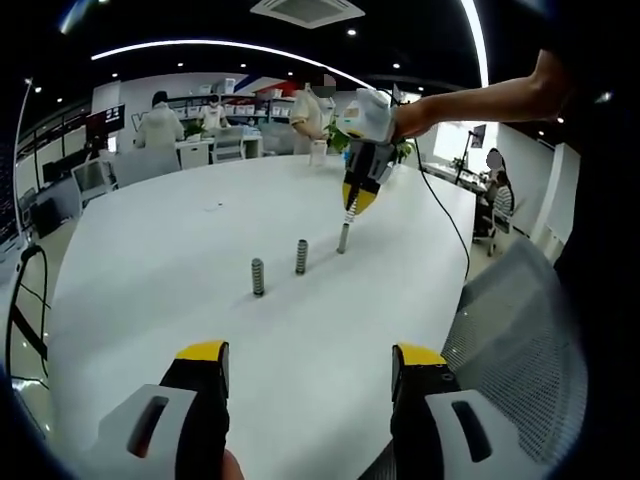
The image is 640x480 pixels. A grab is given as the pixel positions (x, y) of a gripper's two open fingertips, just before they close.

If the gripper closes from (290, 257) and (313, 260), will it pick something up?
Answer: Yes

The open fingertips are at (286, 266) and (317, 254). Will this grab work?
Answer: Yes

